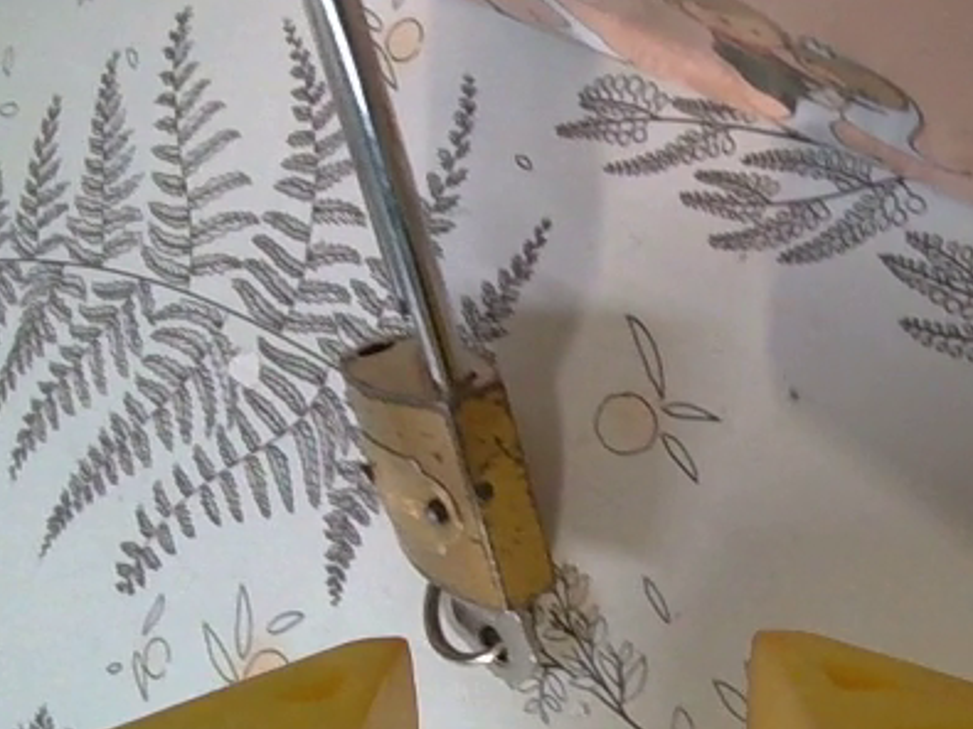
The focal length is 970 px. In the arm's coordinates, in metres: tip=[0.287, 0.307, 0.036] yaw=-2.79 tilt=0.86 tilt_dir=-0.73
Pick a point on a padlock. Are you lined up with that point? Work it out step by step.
Padlock: pixel (454, 479)
Going straight down, the gripper lands at: (670, 669)
Error right in the image ≈ -0.013 m
Error up in the image ≈ 0.020 m
Image right, in the arm's axes = (cos(yaw), sin(yaw)) = (cos(-2.79), sin(-2.79)) = (-0.939, -0.344)
Image up, in the arm's axes = (-sin(yaw), cos(yaw)) = (0.344, -0.939)
Move = error right × image right + error up × image up = -0.013 × (-0.939, -0.344) + 0.020 × (0.344, -0.939) = (0.019, -0.014) m
Target = tip + move = (0.287, 0.307) + (0.019, -0.014) = (0.306, 0.293) m
Length of the move = √(0.019² + (-0.014)²) = 0.024 m
Lined up (within 0.02 m)? 0.024 ≥ 0.02, so no
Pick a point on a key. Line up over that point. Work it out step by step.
Key: pixel (479, 636)
Going straight down, the gripper lands at: (670, 669)
Error right in the image ≈ -0.026 m
Error up in the image ≈ 0.003 m
Image right, in the arm's axes = (cos(yaw), sin(yaw)) = (cos(-2.79), sin(-2.79)) = (-0.939, -0.344)
Image up, in the arm's axes = (-sin(yaw), cos(yaw)) = (0.344, -0.939)
Move = error right × image right + error up × image up = -0.026 × (-0.939, -0.344) + 0.003 × (0.344, -0.939) = (0.025, 0.006) m
Target = tip + move = (0.287, 0.307) + (0.025, 0.006) = (0.312, 0.313) m
Length of the move = √(0.025² + 0.006²) = 0.026 m
Lined up already (within 0.02 m)? 0.026 ≥ 0.02, so no
